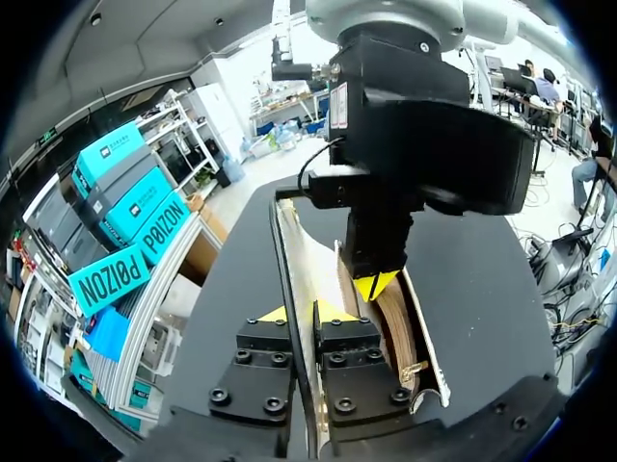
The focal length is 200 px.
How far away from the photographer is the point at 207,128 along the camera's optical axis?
3333mm

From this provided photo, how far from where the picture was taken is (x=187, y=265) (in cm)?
107.8

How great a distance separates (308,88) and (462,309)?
4623mm

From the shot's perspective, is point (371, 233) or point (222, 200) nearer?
point (371, 233)

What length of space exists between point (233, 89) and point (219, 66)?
73.5 centimetres

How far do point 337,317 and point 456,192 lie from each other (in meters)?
0.077

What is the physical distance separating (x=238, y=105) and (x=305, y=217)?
4.754 meters

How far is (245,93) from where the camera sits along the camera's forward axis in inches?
156.97

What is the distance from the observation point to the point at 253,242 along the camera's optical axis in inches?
20.45

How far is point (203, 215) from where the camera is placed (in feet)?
3.371

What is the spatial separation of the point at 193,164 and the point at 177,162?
357mm

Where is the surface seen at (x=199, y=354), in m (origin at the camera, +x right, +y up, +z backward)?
(-0.220, -0.253, -0.312)

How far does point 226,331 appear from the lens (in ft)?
1.113

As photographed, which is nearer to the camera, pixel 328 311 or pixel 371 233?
pixel 328 311

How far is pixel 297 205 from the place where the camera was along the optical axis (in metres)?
0.567

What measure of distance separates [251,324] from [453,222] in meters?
0.396

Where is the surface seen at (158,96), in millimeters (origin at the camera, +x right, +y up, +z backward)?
(-3197, 2845, -2765)

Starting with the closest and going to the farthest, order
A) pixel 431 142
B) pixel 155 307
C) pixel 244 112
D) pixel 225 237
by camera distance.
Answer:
pixel 431 142 < pixel 155 307 < pixel 225 237 < pixel 244 112

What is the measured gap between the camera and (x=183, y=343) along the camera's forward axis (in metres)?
0.343

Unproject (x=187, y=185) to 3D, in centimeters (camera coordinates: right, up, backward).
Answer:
(-227.3, 83.5, -331.3)

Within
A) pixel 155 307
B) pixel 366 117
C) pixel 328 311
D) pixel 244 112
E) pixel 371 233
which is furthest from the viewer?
pixel 244 112

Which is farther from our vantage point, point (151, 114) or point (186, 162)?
point (186, 162)

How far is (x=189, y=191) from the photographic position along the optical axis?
3.315 metres
